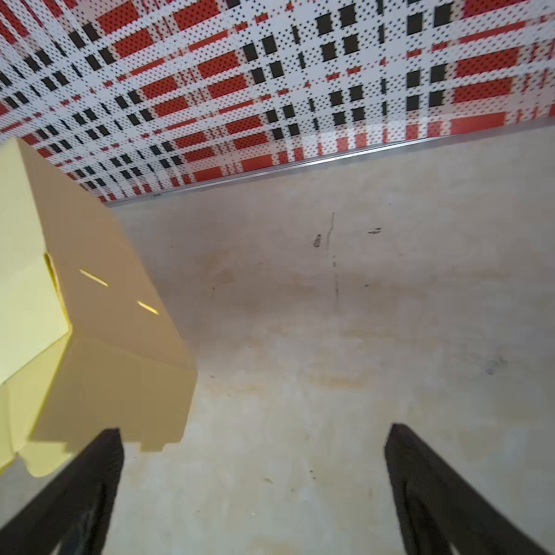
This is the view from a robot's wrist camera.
Operator: Teleop check — nudging the hand 10 centimeters forward, would it still be short of the paper box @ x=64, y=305? Answer in JSON.
Robot: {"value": false}
Operator: Do I correct left or right to get aligned with the paper box? Answer in JSON.
Robot: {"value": "left"}
Operator: In the robot's wrist image, does the tool tip move up or down to aim at the paper box? Answer in JSON.
Robot: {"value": "up"}
